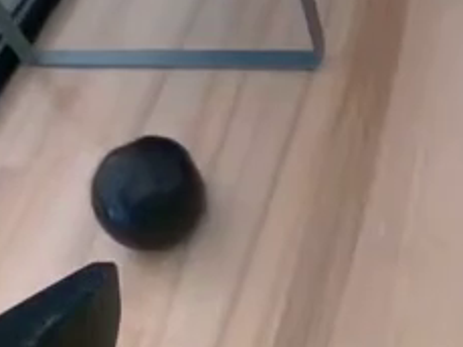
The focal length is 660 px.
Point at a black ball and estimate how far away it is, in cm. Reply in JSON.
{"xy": [148, 186], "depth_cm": 31.0}
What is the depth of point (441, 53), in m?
0.363
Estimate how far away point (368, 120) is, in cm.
35.1
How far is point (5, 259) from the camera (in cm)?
36.8
